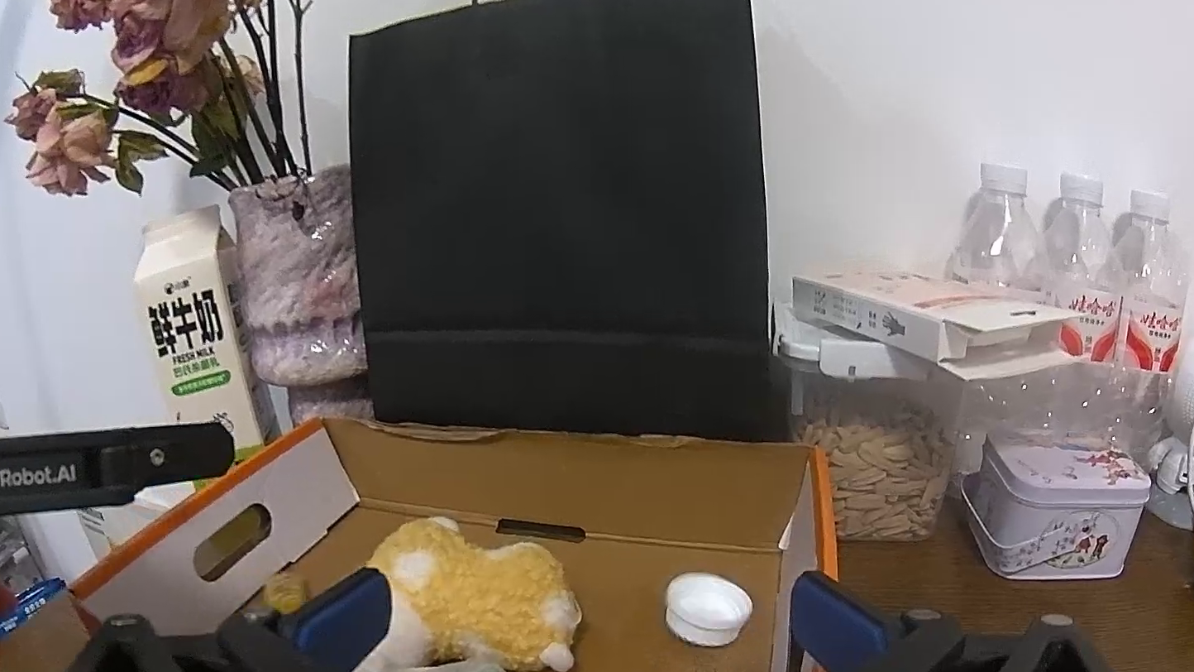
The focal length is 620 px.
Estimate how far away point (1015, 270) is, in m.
0.323
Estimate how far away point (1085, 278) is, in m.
0.303
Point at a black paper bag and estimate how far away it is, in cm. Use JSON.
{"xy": [559, 206], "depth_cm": 31.2}
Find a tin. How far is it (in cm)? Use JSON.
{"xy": [1055, 520], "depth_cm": 26.5}
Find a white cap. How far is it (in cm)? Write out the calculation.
Location: (708, 607)
Edge pixels: (665, 610), (752, 610)
Size in the image = 752 - 665 = 87 px
Physical size ≈ 4.2 cm
Depth = focal length × physical size / size in the image = 620 × 4.2 / 87 = 29.9 cm
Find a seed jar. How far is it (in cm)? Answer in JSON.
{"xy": [881, 463], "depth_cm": 31.8}
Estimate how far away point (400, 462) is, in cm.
39.6
